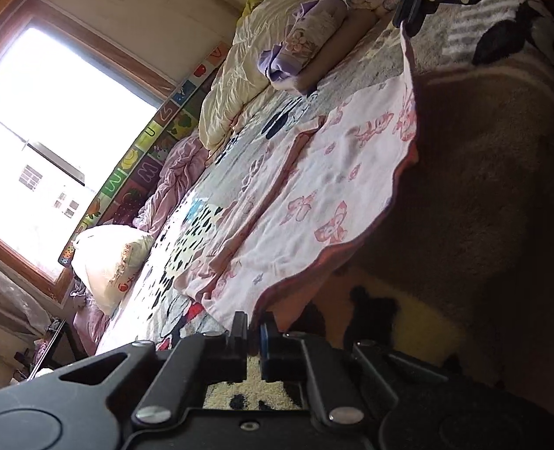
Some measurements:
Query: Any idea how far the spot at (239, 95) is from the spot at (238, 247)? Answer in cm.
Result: around 95 centimeters
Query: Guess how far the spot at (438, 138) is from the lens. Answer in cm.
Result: around 19 centimeters
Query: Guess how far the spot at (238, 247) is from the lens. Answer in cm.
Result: around 34 centimeters
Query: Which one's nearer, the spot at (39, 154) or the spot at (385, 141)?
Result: the spot at (385, 141)
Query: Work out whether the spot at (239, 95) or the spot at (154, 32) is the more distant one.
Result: the spot at (154, 32)
